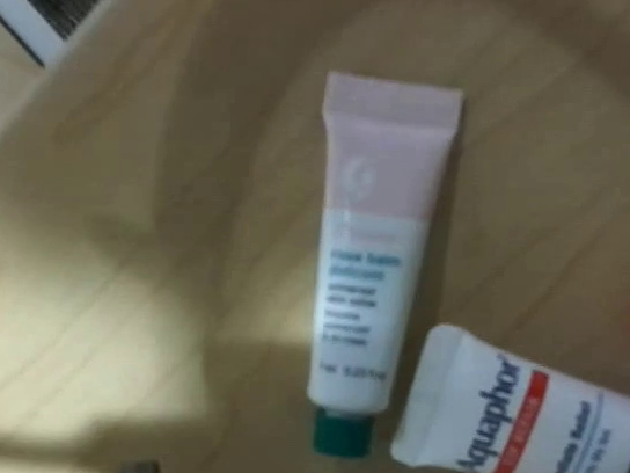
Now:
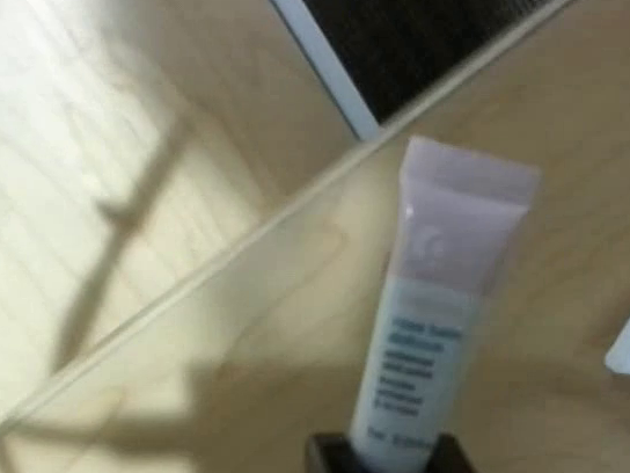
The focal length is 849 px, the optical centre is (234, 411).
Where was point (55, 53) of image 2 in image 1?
out of view
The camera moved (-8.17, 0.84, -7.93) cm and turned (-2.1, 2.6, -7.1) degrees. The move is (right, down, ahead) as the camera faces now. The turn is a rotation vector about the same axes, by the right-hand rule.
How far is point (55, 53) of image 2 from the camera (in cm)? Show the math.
Same point in image 1: out of view, so can't triangulate
Estimated depth ≈ 30.1 cm
